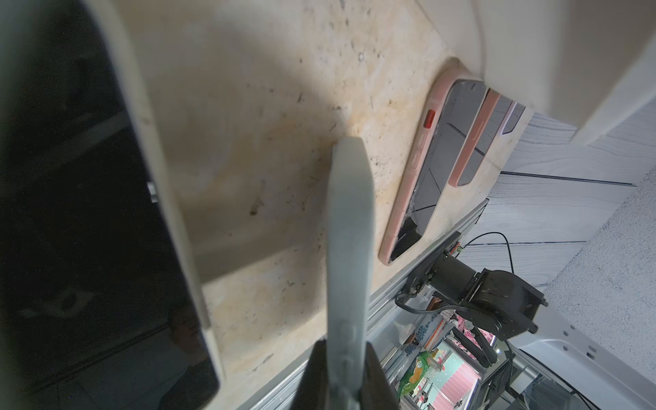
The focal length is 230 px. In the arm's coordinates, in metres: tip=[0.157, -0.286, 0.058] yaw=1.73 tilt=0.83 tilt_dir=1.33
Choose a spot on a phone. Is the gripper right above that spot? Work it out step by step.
Phone: pixel (108, 338)
Going straight down, the gripper lands at: (275, 277)
Offset right in the picture ≈ -0.052 m
Offset up in the picture ≈ 0.035 m, after correcting for the viewing angle (in raw pixels, the point is below the landing spot)
Picture right, in the arm's axes = (cos(yaw), sin(yaw)) = (cos(1.73), sin(1.73)) = (-0.159, 0.987)
Picture up, in the arm's axes = (-sin(yaw), cos(yaw)) = (-0.987, -0.159)
Move = offset right × picture right + offset up × picture up = -0.052 × (-0.159, 0.987) + 0.035 × (-0.987, -0.159) = (-0.026, -0.057) m
Target = tip + move = (0.157, -0.286) + (-0.026, -0.057) = (0.131, -0.343) m
Length of the move = √((-0.026)² + (-0.057)²) = 0.063 m
Lined up (within 0.02 m)? 0.063 ≥ 0.02, so no
